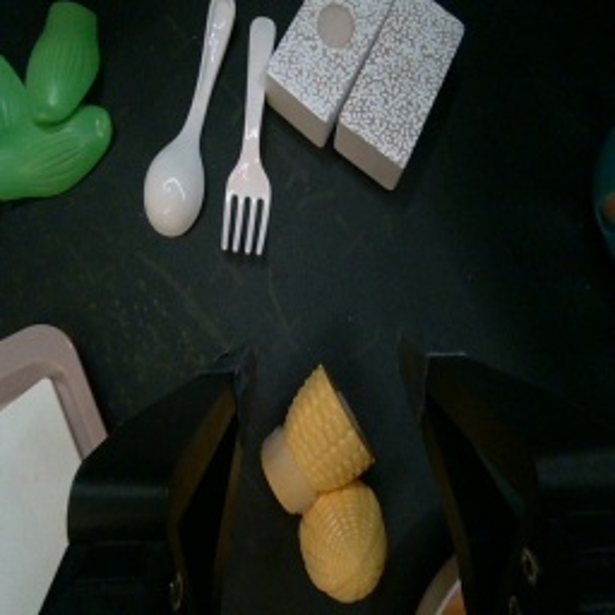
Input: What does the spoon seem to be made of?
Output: Shiny white plastic
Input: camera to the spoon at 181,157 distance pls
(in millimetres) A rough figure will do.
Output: 193
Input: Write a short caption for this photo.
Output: Toy food and white cutlery on a dark surface
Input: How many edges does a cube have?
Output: A cube has twelve edges.
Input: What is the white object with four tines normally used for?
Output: It is used for picking up food to eat.
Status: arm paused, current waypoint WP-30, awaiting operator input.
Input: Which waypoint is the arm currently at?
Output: The arm is currently at waypoint WP-30.
